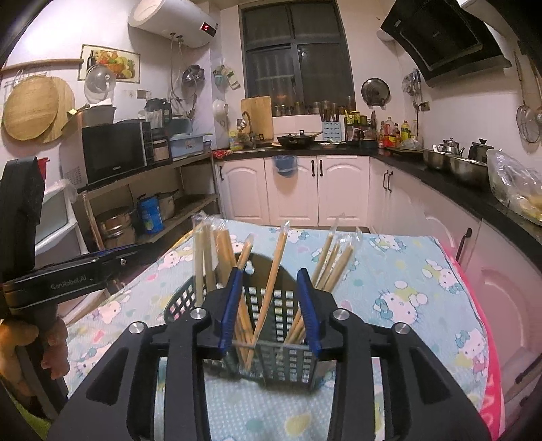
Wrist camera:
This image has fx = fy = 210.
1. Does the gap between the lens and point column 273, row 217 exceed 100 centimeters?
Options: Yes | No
Yes
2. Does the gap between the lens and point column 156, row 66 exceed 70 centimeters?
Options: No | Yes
Yes
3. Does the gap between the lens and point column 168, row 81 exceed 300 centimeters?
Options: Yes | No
No
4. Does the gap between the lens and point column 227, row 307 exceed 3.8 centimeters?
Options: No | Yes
Yes
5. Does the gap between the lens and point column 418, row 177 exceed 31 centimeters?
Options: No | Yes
Yes
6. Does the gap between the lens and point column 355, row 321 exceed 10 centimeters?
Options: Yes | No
No
